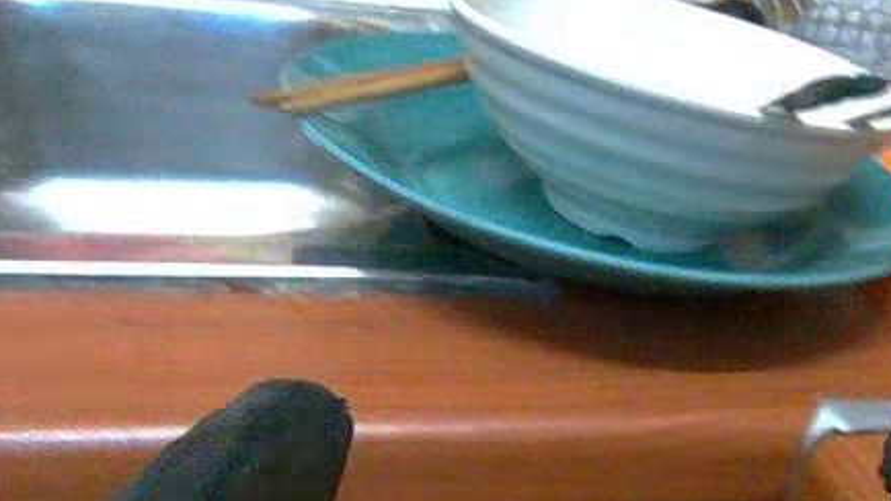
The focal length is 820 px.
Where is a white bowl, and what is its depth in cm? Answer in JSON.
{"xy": [629, 95], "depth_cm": 21.3}
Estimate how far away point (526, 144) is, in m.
0.25
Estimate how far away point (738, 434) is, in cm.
21.6
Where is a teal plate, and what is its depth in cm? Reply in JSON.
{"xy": [428, 146], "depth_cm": 30.1}
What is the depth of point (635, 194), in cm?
24.0
